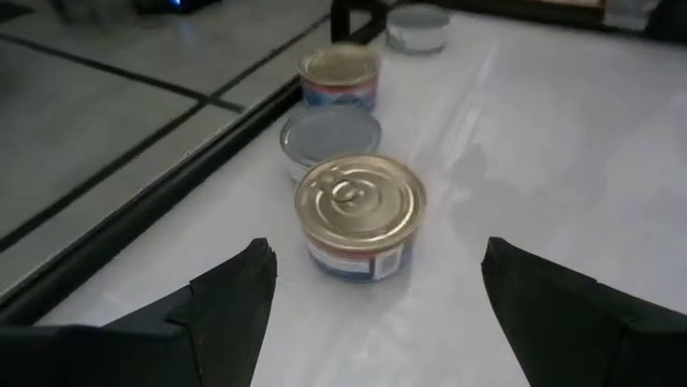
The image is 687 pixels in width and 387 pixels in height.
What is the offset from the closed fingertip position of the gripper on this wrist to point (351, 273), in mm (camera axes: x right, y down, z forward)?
(-7, 30, 115)

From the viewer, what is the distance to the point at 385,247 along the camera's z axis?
207mm

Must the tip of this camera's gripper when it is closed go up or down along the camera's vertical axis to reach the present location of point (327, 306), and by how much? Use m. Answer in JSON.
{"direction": "down", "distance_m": 0.052}

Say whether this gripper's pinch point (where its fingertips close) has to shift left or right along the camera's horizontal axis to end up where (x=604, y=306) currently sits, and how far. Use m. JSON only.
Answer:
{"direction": "right", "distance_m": 0.037}

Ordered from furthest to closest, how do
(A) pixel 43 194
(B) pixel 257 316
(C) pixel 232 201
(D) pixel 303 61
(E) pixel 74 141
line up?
(E) pixel 74 141, (A) pixel 43 194, (D) pixel 303 61, (C) pixel 232 201, (B) pixel 257 316

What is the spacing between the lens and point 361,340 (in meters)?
0.211

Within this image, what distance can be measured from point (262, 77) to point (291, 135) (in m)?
2.000

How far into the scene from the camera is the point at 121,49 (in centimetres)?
248.2

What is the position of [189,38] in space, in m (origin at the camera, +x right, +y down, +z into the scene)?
(-1.175, -1.186, 2.575)

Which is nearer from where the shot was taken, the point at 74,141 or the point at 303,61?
the point at 303,61

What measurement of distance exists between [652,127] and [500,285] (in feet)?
1.238

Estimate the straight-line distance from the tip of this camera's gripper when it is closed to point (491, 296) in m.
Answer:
0.034

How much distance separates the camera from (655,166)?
30.8 centimetres

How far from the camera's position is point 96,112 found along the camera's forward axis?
76.01 inches

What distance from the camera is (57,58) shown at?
2424 mm

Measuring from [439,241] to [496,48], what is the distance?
1.132 ft

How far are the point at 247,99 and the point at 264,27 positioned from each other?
3.347 ft

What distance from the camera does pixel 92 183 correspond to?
1537 millimetres

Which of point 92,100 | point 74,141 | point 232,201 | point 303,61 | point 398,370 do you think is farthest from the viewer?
point 92,100

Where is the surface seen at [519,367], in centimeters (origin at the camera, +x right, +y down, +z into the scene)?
(9.9, 9.8, 19.8)

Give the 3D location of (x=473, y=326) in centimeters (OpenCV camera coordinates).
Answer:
(7.9, 8.0, 21.5)

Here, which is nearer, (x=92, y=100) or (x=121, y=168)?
(x=121, y=168)

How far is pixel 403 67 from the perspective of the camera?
0.443 meters

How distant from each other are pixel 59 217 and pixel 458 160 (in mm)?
1676

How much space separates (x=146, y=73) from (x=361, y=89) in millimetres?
2373

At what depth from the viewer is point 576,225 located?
0.872 ft

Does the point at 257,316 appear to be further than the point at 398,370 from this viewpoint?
No
